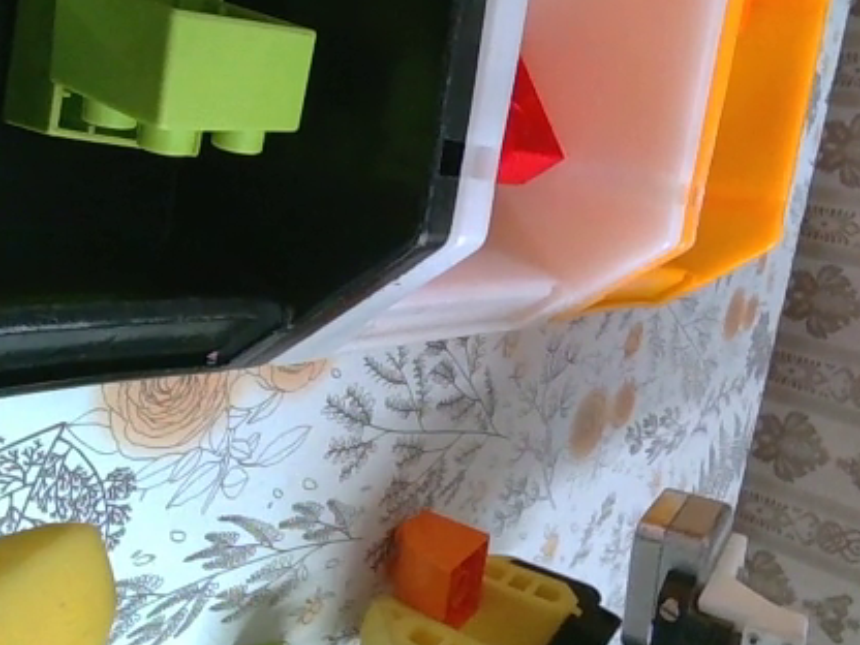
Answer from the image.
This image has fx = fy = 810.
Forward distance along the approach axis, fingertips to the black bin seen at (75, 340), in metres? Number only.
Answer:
0.050
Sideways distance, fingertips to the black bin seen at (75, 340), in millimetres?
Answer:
75 to the left
